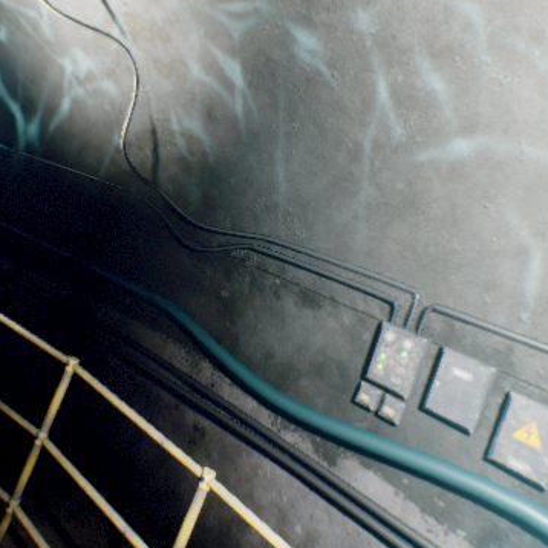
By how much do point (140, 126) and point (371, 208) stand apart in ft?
7.37

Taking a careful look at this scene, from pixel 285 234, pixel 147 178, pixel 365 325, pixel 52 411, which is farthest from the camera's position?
pixel 147 178

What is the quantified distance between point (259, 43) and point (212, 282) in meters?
2.02

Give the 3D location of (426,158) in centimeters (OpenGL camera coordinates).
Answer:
(88, 70, -297)

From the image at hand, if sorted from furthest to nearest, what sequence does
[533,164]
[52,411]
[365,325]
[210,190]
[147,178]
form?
1. [147,178]
2. [210,190]
3. [365,325]
4. [52,411]
5. [533,164]

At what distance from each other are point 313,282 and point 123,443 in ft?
7.59

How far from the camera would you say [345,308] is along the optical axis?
12.0ft

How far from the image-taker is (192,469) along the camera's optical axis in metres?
2.49

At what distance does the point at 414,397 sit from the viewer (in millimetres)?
3359

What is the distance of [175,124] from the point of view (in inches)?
159

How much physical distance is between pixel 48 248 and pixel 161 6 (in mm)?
2713

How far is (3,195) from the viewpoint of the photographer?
5.03 meters

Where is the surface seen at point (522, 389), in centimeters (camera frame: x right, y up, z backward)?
(138, -63, -301)

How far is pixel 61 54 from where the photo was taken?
4149 mm

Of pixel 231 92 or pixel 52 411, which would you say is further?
pixel 231 92

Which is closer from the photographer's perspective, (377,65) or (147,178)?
(377,65)

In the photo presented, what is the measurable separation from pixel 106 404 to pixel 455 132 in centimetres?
373

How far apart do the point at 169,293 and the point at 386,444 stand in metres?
2.22

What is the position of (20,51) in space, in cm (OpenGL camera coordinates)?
(-245, 216, -432)

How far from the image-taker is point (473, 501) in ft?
10.2

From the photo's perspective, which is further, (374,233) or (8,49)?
(8,49)

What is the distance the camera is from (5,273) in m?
4.95

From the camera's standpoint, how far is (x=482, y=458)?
3.11m
